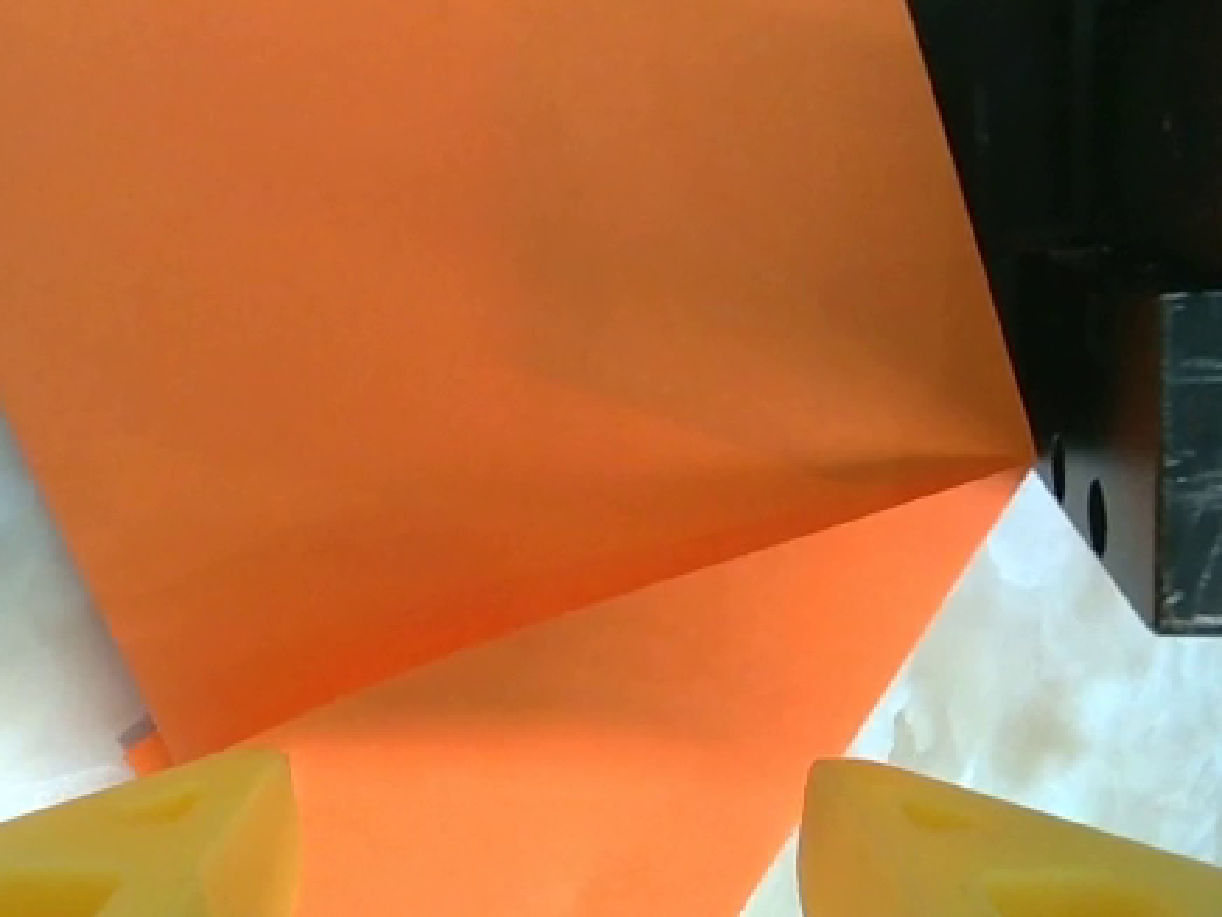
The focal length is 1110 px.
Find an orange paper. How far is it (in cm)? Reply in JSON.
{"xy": [402, 127], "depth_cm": 9.7}
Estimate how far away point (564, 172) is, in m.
0.10
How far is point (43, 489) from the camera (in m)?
0.12
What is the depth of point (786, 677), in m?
0.10
